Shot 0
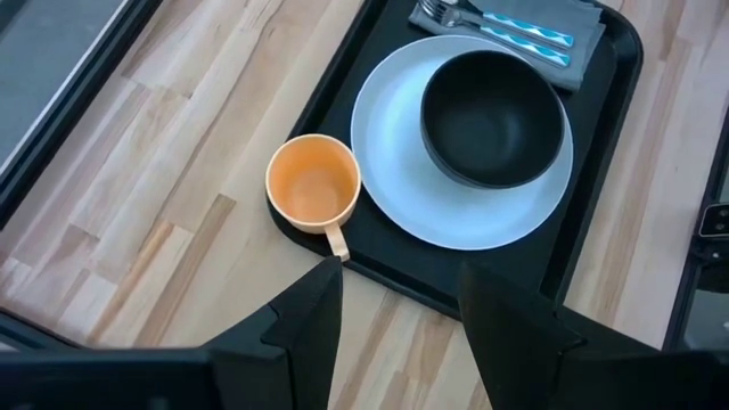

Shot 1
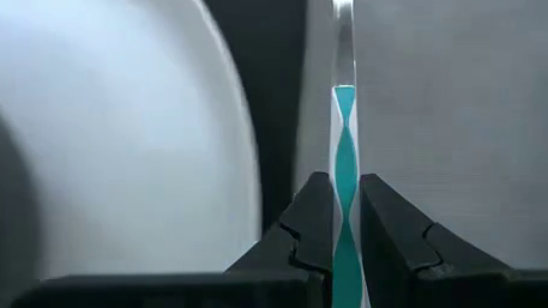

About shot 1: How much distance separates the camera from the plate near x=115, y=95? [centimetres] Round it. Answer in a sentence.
The plate near x=115, y=95 sits about 17 cm away.
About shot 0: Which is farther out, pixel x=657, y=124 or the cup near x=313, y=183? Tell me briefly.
Probably pixel x=657, y=124.
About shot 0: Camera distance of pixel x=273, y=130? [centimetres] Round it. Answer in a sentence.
I'd say 44 cm.
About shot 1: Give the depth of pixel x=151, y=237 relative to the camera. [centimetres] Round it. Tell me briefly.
16 cm, roughly.
